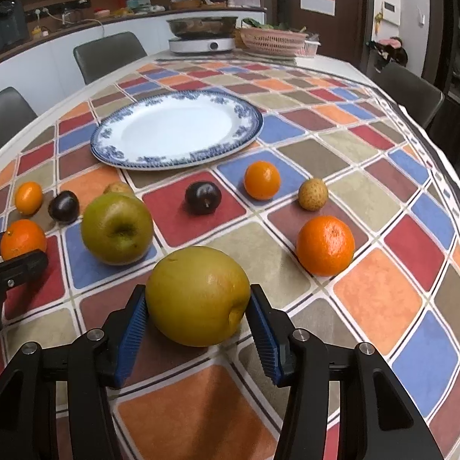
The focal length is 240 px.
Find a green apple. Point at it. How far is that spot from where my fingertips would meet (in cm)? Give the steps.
Where the fingertips would meet: pixel (199, 291), depth ≈ 12.9 cm
Green apple: pixel (116, 222), depth ≈ 13.2 cm
Ahead = object depth - fingertip depth = 13.2 - 12.9 = 0.3 cm
Right of the fingertips ≈ -4.8 cm
Down from the fingertips ≈ -3.9 cm
Distance = √(ahead² + right² + down²) = √(0.3² + (-4.8)² + (-3.9)²) = 6.2 cm
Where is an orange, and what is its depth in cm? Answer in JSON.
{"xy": [326, 243], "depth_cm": 12.4}
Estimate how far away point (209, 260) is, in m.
0.101
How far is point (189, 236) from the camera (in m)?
0.171
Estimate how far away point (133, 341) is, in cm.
8.3
